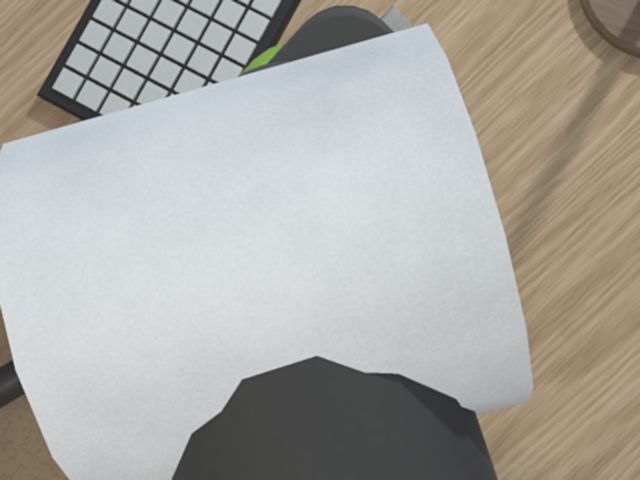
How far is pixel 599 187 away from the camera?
694 mm

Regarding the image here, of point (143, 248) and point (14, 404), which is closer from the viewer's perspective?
point (143, 248)

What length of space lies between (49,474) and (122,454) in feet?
1.701

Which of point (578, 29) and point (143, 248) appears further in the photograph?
point (578, 29)

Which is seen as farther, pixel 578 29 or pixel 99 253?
pixel 578 29

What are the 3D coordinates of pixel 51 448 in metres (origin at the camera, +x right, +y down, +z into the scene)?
(-0.054, 0.042, 0.208)

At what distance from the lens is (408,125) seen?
20.4cm

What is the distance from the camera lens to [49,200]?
8.27 inches

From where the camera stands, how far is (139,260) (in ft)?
0.663

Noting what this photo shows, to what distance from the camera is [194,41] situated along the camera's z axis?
2.330 ft

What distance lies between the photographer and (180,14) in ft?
2.331

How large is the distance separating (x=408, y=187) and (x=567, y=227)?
1.690ft

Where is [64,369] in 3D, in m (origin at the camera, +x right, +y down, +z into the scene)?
(-0.050, 0.025, 0.202)

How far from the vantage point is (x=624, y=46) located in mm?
691

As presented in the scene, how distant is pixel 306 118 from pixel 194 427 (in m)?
0.067

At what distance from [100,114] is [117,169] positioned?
516 mm

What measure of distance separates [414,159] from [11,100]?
0.586 metres

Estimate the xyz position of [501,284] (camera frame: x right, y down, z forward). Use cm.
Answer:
(3.5, 0.9, 20.1)

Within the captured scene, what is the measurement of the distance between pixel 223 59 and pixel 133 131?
496 mm

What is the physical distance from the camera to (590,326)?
26.96 inches

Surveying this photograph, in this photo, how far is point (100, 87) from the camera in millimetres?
708
